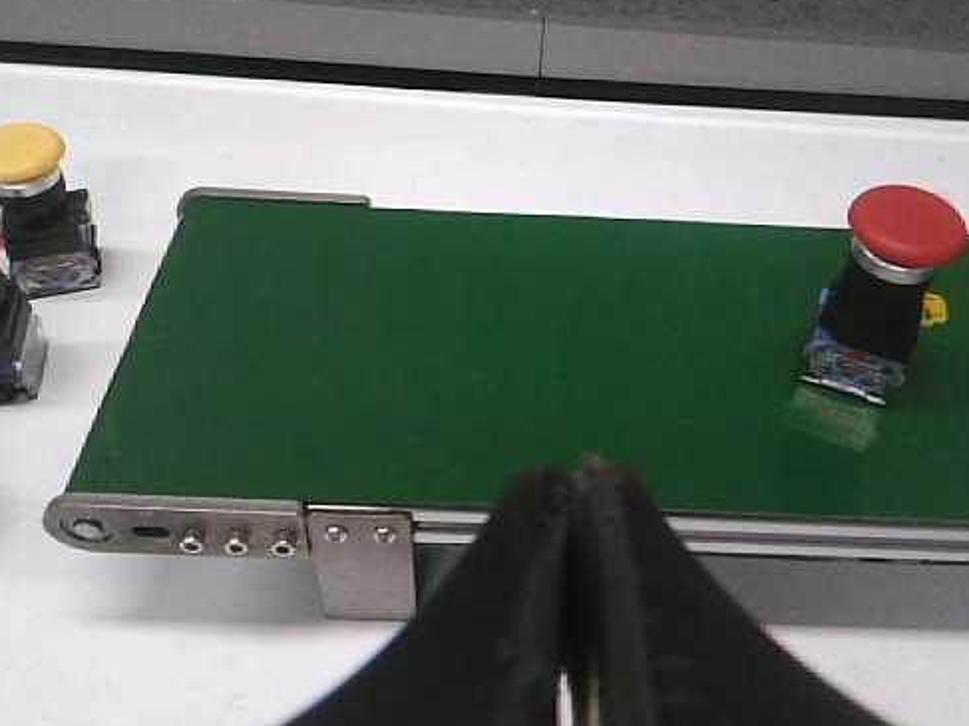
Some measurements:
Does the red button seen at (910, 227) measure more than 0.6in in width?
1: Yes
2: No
1
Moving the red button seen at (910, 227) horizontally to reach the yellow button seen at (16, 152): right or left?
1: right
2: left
2
